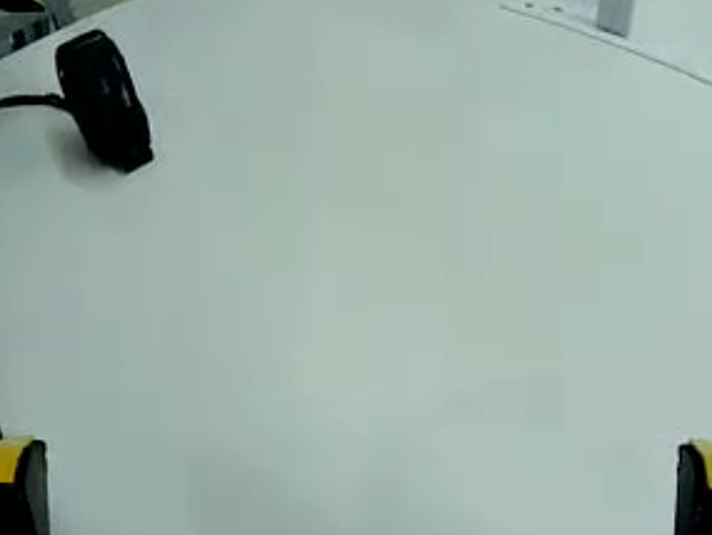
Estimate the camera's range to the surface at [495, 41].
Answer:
I'd say 46.9 centimetres.
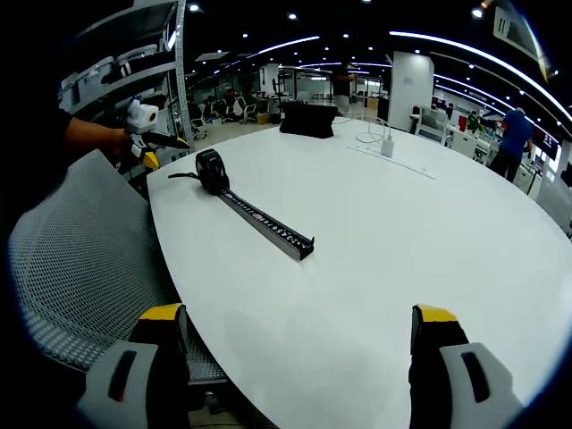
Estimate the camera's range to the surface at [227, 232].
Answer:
I'd say 27.8 centimetres.
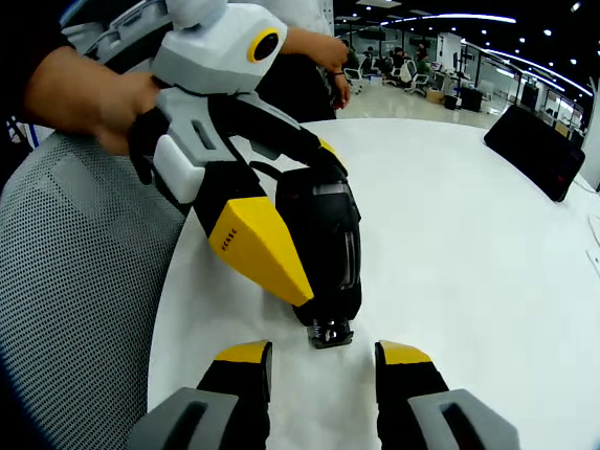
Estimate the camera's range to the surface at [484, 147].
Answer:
I'd say 33.6 centimetres.
